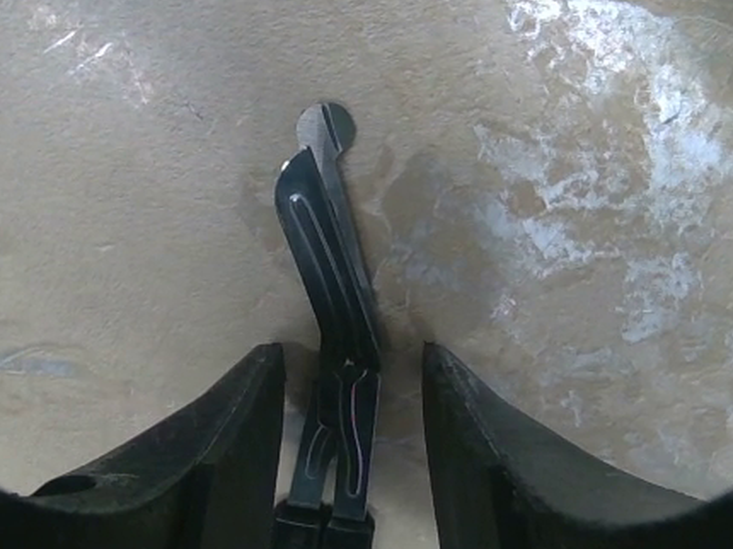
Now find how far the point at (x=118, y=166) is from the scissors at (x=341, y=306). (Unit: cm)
5.4 cm
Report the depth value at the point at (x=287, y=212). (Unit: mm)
135 mm
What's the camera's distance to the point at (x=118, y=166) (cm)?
13.6 cm
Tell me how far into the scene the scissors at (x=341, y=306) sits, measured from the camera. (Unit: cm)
14.3 cm
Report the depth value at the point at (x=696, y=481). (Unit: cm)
16.3 cm
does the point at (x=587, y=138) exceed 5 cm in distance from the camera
yes
